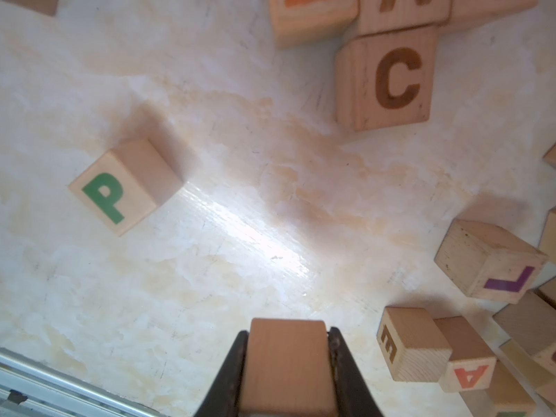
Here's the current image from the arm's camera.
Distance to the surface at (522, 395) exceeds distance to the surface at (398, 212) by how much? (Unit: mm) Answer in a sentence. The distance from the camera to the surface at (522, 395) exceeds that to the surface at (398, 212) by 26 mm.
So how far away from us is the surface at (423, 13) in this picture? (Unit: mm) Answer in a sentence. The surface at (423, 13) is at a depth of 76 mm.
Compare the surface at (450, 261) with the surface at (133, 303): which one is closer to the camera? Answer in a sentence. Looking at the surface at (450, 261) and the surface at (133, 303), the camera sits closer to the surface at (450, 261).
